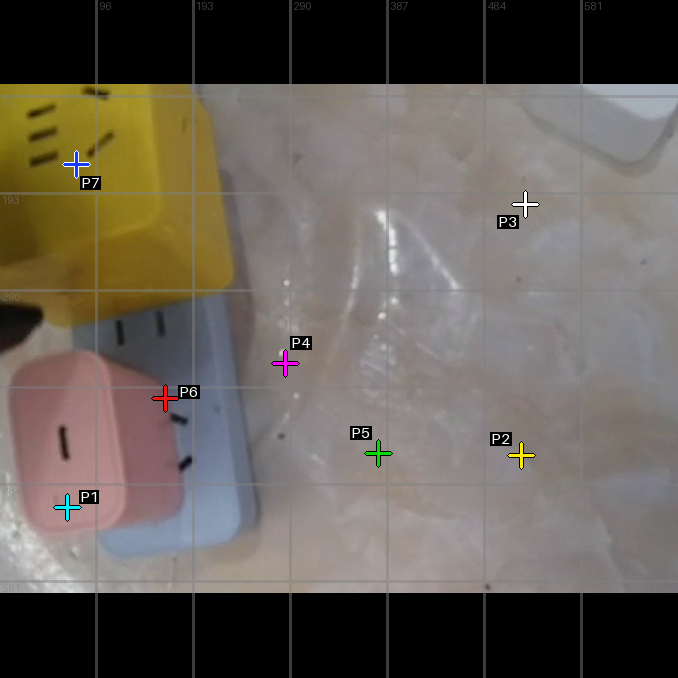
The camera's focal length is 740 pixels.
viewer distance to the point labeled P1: 16.3 cm.
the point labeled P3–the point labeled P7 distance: 14.2 cm.
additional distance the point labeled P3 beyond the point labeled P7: 7.7 cm.
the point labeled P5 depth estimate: 22.6 cm.
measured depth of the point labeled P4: 23.5 cm.
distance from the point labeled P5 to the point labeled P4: 4.1 cm.
